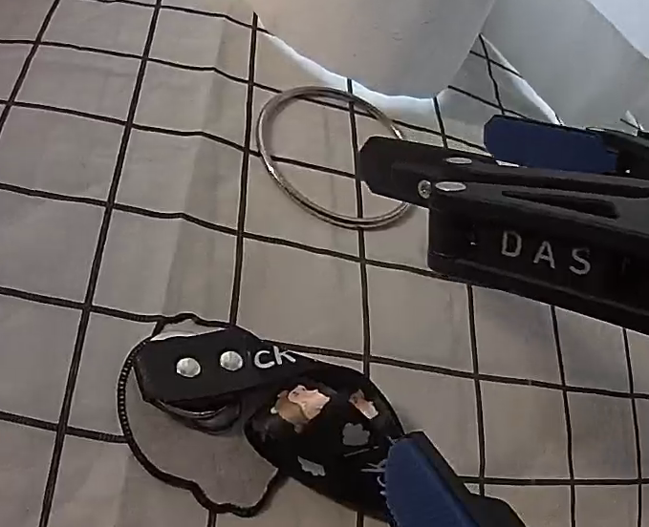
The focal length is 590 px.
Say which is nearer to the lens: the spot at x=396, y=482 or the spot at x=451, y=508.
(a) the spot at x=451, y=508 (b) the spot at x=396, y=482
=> (a) the spot at x=451, y=508
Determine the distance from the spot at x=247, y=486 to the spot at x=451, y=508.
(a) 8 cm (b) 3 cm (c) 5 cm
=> (a) 8 cm
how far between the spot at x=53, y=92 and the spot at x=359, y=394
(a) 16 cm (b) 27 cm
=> (a) 16 cm
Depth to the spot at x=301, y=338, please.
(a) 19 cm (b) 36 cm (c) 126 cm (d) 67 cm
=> (a) 19 cm
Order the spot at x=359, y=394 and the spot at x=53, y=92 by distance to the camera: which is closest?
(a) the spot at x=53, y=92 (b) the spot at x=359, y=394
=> (b) the spot at x=359, y=394
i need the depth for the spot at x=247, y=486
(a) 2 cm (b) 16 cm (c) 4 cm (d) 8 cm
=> (b) 16 cm
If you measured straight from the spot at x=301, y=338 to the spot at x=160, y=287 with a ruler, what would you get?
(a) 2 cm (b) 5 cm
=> (b) 5 cm
